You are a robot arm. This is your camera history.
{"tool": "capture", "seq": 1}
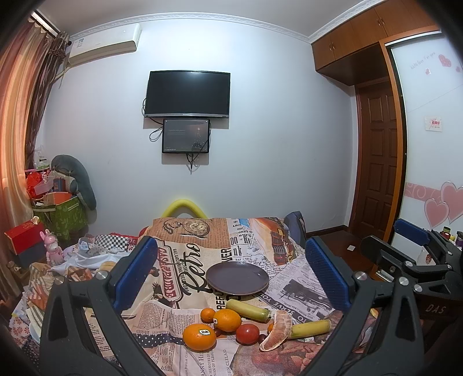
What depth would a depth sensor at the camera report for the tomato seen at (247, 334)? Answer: 10.3 inches.
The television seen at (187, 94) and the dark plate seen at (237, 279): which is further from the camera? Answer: The television.
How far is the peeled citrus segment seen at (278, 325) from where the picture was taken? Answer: 10.8 inches.
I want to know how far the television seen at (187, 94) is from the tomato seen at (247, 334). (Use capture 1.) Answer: 60.9 inches.
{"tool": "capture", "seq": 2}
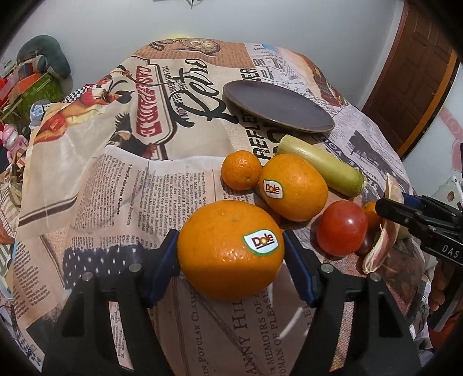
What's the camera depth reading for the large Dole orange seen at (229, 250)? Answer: 3.2 inches.
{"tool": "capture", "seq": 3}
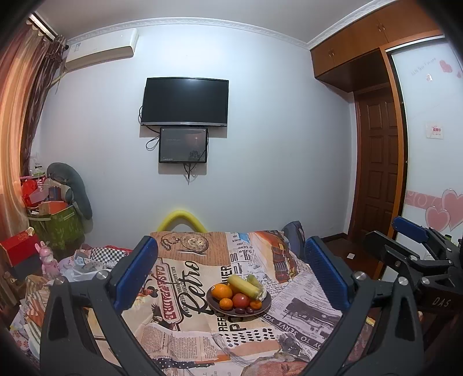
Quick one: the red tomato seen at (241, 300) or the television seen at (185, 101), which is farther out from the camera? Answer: The television.
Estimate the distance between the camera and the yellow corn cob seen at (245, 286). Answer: 17.1 inches.
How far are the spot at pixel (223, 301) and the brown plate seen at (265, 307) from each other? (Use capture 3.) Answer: 4.6 inches.
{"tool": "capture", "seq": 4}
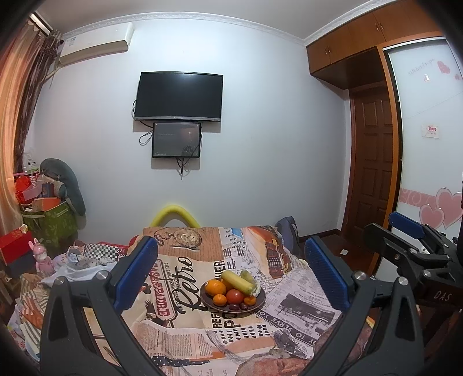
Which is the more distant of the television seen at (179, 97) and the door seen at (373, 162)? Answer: The door.
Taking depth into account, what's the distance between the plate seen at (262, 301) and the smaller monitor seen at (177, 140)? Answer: 48.8 inches.
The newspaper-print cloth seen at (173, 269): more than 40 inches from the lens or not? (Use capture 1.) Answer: No.
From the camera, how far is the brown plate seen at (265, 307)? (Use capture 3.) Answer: 16.0 inches.
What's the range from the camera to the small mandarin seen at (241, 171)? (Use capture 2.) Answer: 6.0 inches.
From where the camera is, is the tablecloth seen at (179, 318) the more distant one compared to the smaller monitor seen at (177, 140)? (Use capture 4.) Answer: No.
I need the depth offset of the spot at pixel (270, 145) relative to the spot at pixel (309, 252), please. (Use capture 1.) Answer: 60.3 inches.
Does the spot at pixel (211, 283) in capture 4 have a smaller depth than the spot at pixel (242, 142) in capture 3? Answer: Yes.
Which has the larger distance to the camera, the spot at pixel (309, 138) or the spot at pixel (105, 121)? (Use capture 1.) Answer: The spot at pixel (309, 138).
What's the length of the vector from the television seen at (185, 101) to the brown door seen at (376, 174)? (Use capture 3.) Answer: 84.5 inches.
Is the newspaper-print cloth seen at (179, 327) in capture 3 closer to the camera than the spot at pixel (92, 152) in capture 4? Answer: Yes.
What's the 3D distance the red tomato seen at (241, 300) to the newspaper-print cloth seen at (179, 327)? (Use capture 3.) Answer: 7.2 inches.
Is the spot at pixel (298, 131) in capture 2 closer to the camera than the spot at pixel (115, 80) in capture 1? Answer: Yes.
